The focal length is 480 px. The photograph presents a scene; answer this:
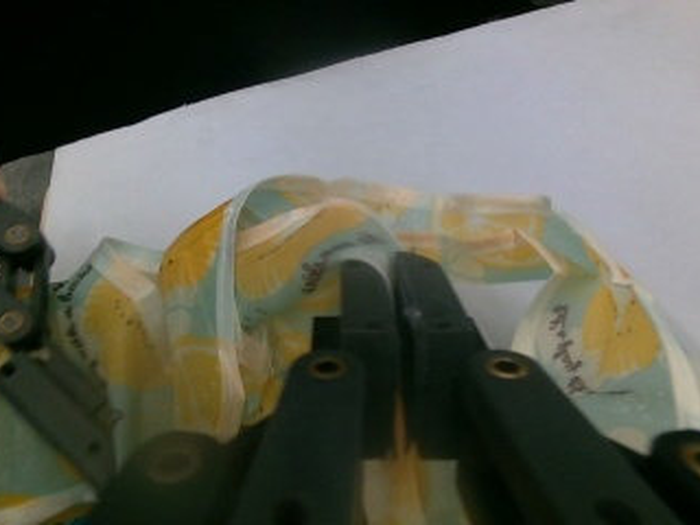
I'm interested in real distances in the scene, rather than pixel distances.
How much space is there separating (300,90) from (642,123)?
0.213 metres

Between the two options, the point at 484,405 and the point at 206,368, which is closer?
the point at 484,405

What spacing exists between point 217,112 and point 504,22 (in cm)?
21.4

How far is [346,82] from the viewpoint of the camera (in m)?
0.330

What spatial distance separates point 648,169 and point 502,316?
0.117m

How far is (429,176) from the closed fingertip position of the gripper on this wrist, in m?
0.168

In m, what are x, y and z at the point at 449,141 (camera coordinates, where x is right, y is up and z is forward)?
(0.059, 0.072, 0.281)

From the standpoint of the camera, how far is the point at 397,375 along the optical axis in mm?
79

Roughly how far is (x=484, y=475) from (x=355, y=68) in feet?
1.055

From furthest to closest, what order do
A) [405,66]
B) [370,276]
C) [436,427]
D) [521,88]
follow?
[405,66]
[521,88]
[370,276]
[436,427]

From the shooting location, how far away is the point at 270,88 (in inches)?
13.39

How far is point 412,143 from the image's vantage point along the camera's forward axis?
0.285 metres

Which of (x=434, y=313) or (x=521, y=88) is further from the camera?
(x=521, y=88)

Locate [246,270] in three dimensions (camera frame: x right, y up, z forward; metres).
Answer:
(-0.028, -0.002, 0.126)

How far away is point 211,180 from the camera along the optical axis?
29.4 centimetres

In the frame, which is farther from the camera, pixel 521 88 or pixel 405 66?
pixel 405 66

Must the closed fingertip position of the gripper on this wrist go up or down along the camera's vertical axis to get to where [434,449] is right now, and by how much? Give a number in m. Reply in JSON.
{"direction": "down", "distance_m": 0.024}

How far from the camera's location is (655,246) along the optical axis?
21.9 cm

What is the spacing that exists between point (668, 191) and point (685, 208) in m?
0.012

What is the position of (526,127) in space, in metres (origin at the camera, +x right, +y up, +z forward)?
(0.102, 0.078, 0.276)

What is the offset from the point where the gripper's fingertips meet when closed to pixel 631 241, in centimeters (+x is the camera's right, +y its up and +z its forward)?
(12.4, 1.6, 11.0)

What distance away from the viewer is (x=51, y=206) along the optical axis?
30.3cm

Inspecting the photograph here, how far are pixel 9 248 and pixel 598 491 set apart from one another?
11.2 centimetres

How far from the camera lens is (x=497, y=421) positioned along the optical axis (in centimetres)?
5.8

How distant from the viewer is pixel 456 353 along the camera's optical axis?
0.257 feet

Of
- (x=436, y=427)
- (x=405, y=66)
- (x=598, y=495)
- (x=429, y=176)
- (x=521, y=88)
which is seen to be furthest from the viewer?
(x=405, y=66)

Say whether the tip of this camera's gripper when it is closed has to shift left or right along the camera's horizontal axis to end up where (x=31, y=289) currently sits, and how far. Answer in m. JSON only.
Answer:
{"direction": "left", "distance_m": 0.078}
